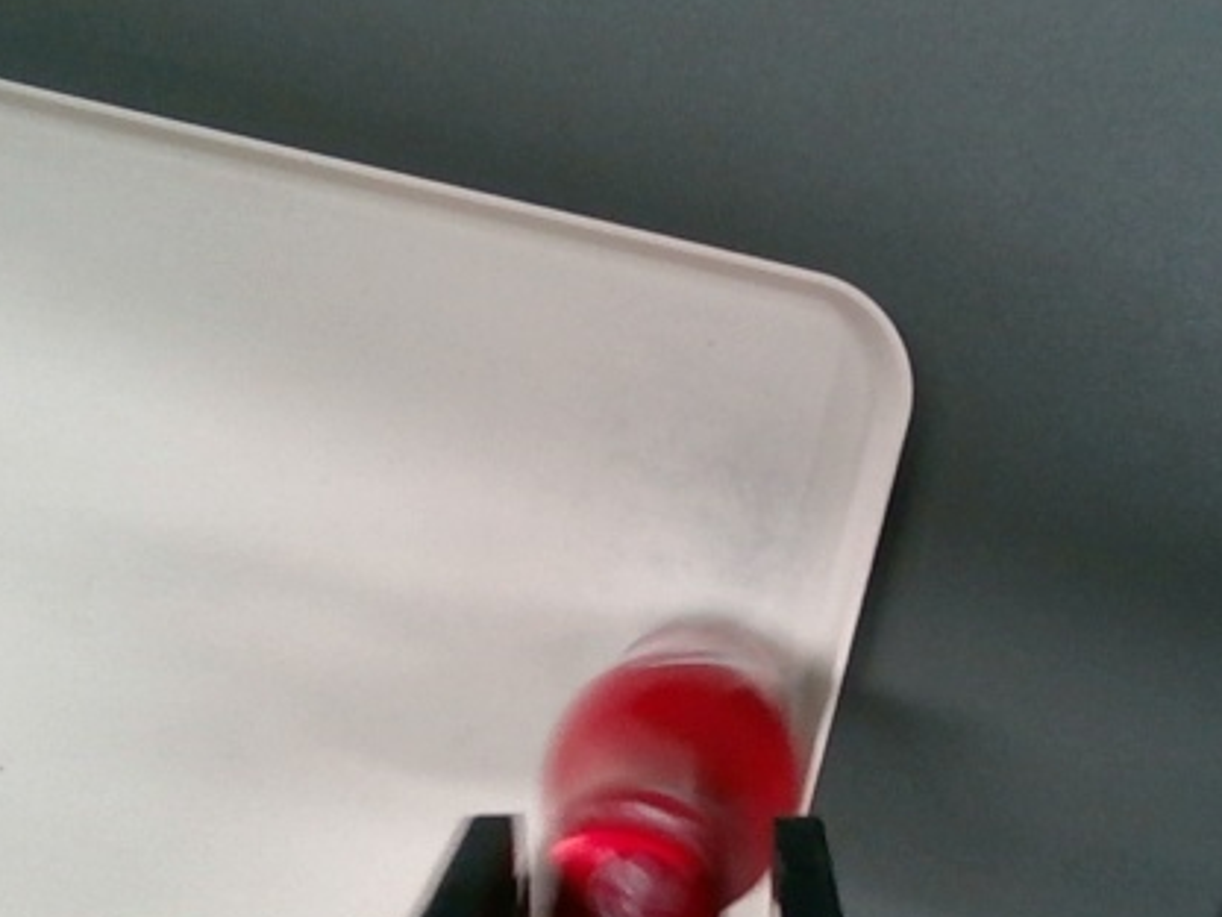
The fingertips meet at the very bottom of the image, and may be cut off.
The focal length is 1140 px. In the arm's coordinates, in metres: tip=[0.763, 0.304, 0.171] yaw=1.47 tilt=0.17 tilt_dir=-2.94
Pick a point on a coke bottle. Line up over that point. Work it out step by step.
Coke bottle: at (671, 812)
Going straight down, the gripper lands at: (626, 878)
Gap right in the image ≈ 0.007 m
Gap up in the image ≈ 0.011 m
Image right, in the arm's axes = (cos(yaw), sin(yaw)) = (cos(1.47), sin(1.47)) = (0.101, 0.995)
Image up, in the arm's axes = (-sin(yaw), cos(yaw)) = (-0.995, 0.101)
Move = gap right * image right + gap up * image up = 0.007 * (0.101, 0.995) + 0.011 * (-0.995, 0.101) = (-0.010, 0.008) m
New position = tip + move = (0.763, 0.304) + (-0.010, 0.008) = (0.753, 0.312) m
Distance to move = sqrt((-0.010)^2 + 0.008^2) = 0.013 m
Lined up before moving (within 0.02 m)? 0.013 < 0.02, so yes
